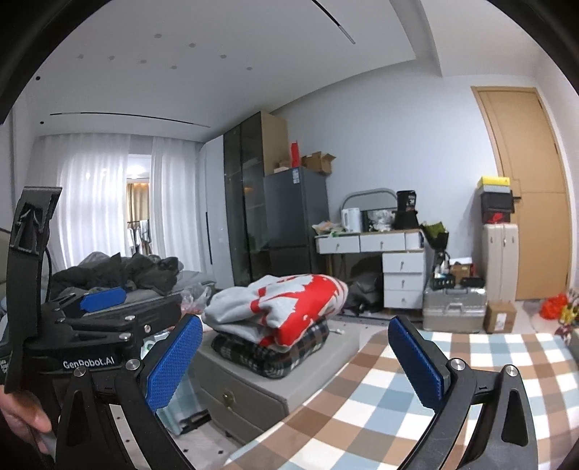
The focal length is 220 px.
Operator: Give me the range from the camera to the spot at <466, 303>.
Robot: I'd say 1103 millimetres.
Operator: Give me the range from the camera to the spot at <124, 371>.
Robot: I'd say 58 millimetres.
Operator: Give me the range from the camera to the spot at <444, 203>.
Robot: I'd say 1643 millimetres.
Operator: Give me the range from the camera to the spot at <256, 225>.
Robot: I'd say 2291 millimetres.
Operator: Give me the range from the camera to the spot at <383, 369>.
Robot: I'd say 395 millimetres.
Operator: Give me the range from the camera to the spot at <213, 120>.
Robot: I'd say 2290 millimetres.
